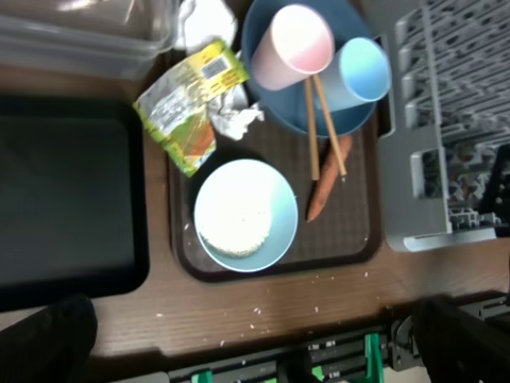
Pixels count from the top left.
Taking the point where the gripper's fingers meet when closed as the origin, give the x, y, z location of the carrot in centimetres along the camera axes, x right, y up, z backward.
(10.0, 6.7, -35.3)
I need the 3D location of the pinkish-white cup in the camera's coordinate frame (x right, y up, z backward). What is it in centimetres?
(4.7, 16.2, -39.0)
